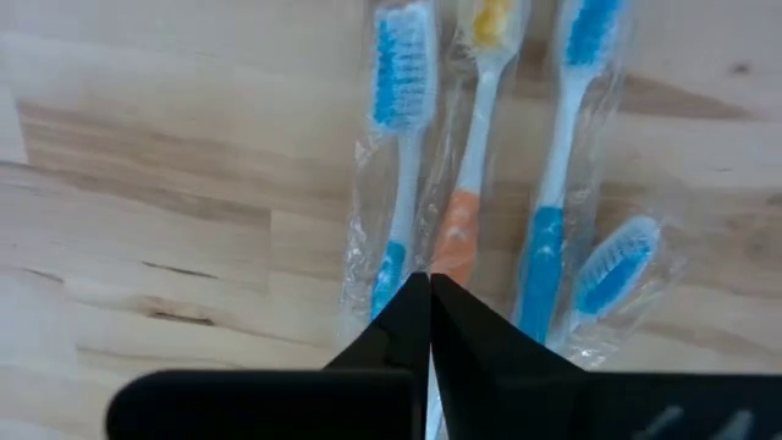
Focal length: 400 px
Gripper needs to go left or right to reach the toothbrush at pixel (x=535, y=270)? right
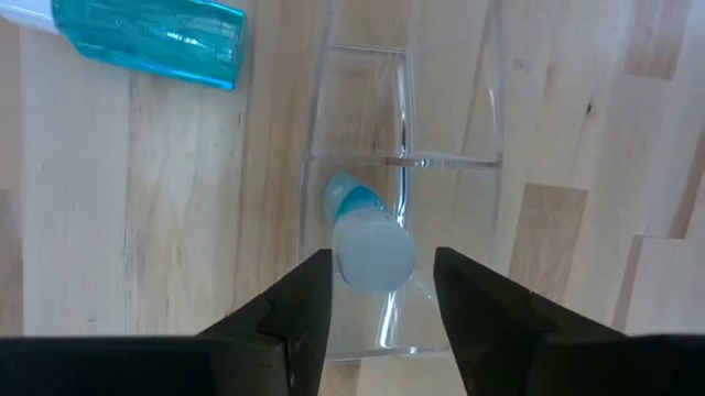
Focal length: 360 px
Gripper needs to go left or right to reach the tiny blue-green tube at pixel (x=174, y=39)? left
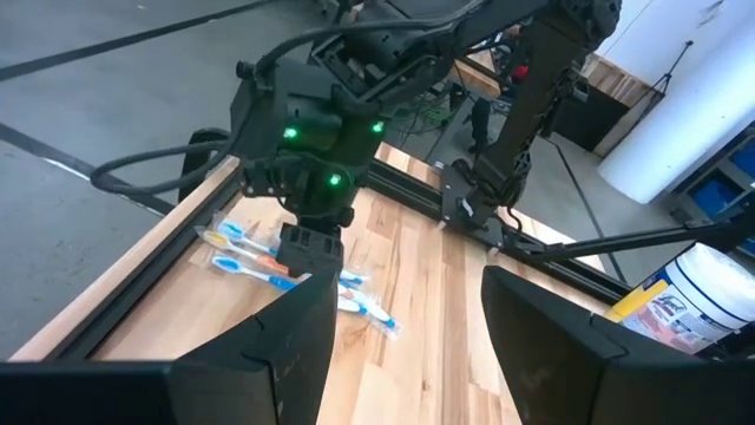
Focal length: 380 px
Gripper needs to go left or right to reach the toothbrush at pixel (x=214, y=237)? left
